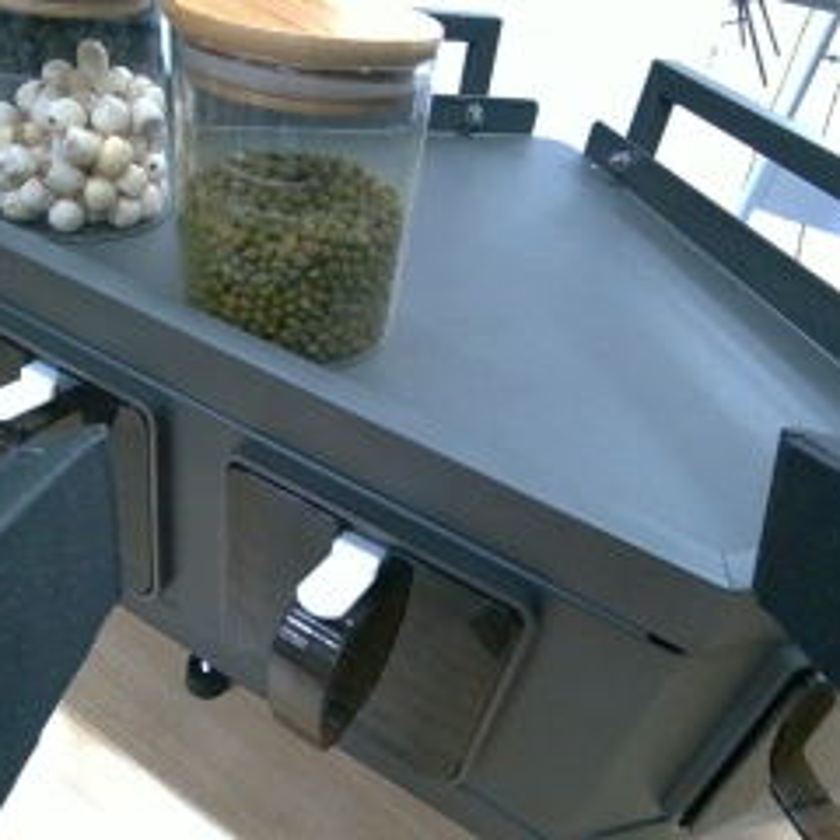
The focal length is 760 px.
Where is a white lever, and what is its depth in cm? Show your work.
Location: (344, 579)
Endpoints: (310, 615), (370, 542)
Span in the image = sqrt((370 - 310)^2 + (615 - 542)^2) = 94 px
True span ≈ 2.2 cm
Depth = focal length * true span / span in the image = 760 * 2.2 / 94 = 17.8 cm
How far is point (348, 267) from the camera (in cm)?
19.5
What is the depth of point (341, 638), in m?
0.17
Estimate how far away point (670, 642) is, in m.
0.15
